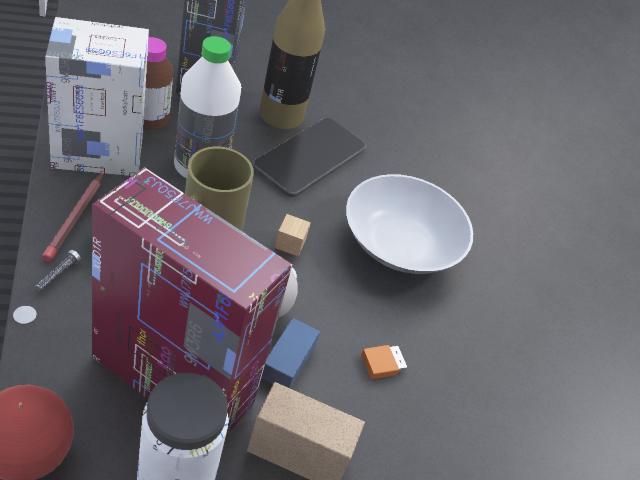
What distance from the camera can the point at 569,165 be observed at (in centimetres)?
113.6

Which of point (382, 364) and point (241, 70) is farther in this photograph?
point (241, 70)

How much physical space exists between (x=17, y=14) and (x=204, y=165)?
1.499 metres

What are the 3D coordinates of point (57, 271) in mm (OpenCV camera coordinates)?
(-266, 32, 828)

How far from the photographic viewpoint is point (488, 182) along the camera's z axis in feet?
3.530

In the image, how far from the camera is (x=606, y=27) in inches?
55.96

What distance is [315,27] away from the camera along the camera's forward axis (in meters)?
0.963

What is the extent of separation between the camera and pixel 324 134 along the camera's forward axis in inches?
41.75

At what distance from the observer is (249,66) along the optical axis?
3.735 feet

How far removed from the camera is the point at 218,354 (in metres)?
0.648

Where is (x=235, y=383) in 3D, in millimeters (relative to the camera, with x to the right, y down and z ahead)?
(-70, 119, 679)

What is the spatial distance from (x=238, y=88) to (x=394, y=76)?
1.187 ft

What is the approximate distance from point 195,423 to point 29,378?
0.227m

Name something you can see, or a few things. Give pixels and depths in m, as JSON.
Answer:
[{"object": "box", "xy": [181, 292], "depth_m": 0.627}, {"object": "phone", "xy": [308, 157], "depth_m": 1.024}]

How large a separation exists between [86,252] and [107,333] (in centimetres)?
15.7

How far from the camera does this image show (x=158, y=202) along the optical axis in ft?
2.111

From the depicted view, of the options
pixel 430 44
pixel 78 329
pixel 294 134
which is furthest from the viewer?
pixel 430 44

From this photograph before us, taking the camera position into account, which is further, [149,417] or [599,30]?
[599,30]
